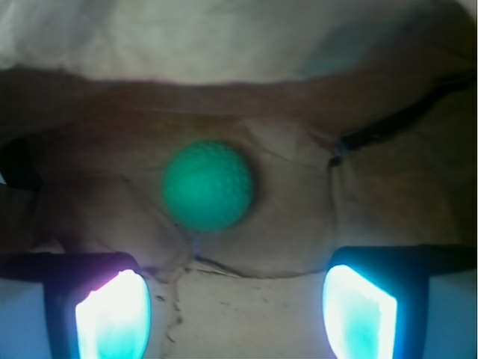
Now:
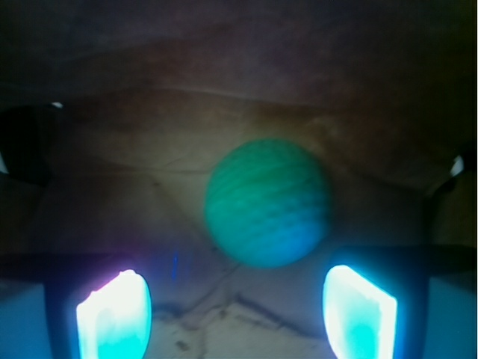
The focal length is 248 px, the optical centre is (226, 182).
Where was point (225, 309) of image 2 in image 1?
[188, 266]
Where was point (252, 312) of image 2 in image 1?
[208, 266]
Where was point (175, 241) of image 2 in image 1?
[146, 222]
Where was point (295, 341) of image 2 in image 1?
[240, 283]
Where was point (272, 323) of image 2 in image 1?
[223, 272]
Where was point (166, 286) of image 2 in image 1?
[143, 255]
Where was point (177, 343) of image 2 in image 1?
[156, 297]
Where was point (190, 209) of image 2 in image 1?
[155, 197]
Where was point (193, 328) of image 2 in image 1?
[166, 284]
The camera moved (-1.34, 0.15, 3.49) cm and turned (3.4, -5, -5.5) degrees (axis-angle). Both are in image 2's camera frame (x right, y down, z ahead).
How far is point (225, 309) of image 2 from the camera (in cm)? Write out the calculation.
In image 1: (188, 266)
Lens distortion: small
With the camera's turn undone = (188, 266) rotated by (-3.4, 5, 5.5) degrees = (201, 279)
Disparity in y = 279 − 309 = -30 px
Pixels from centre = 279 − 182 = 97 px
Depth = (focal length × move down − pixels from centre × move ahead) ÷ disparity = (248 × 0.15 − 97 × 3.49) ÷ (-30) = (37.2 − 338.53) ÷ (-30) = -301.33 ÷ (-30) = 10.0 cm
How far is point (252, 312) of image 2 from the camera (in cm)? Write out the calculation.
In image 1: (208, 266)
Lens distortion: small
With the camera's turn undone = (208, 266) rotated by (-3.4, 5, 5.5) degrees = (221, 281)
Disparity in x = 221 − 252 = -31 px
Pixels from centre = 221 − 226 = -5 px
Depth = (focal length × move right − pixels from centre × move ahead) ÷ disparity = (248 × (-1.34) − (-5) × 3.49) ÷ (-31) = (-332.32 − (-17.45)) ÷ (-31) = -314.87 ÷ (-31) = 10.2 cm
